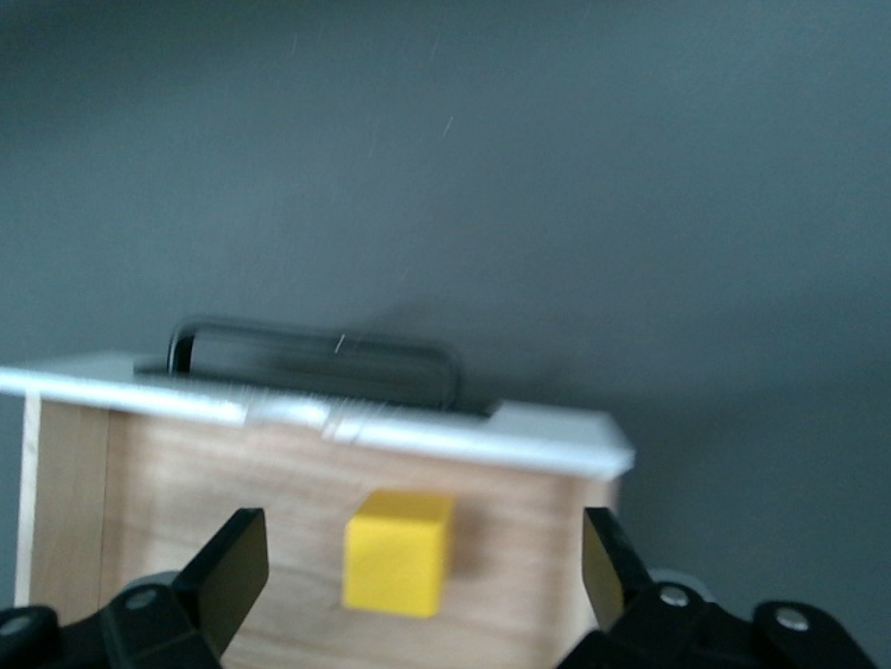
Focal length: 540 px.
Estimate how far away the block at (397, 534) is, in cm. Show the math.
Real size ≈ 6.4 cm
Edge pixels: (392, 613), (401, 491)
Apparent size = √((401 - 392)² + (613 - 491)²) = 122 px
Distance = focal length × real size / apparent size = 540 × 6.4 / 122 = 28.3 cm
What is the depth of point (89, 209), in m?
0.434
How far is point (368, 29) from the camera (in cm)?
38.8
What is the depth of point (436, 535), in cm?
27.2
